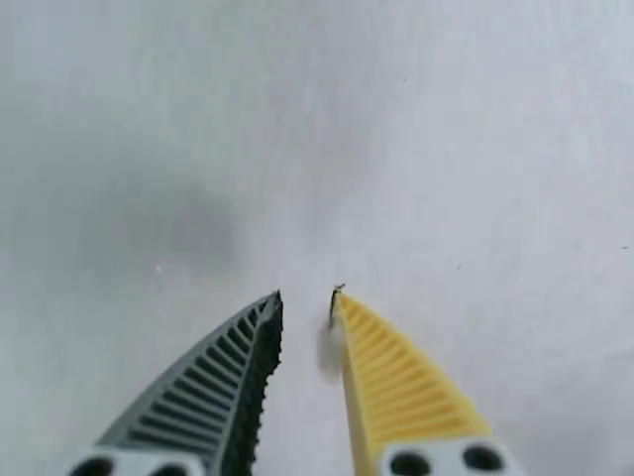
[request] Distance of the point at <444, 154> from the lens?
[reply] 152 millimeters, roughly.
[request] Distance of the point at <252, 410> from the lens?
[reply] 96 millimeters, roughly.
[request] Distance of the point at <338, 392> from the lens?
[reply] 156 millimeters, roughly.
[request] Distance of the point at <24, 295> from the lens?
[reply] 147 millimeters, roughly.
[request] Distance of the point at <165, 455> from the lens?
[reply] 72 millimeters, roughly.
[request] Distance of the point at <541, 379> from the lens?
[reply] 160 millimeters, roughly.
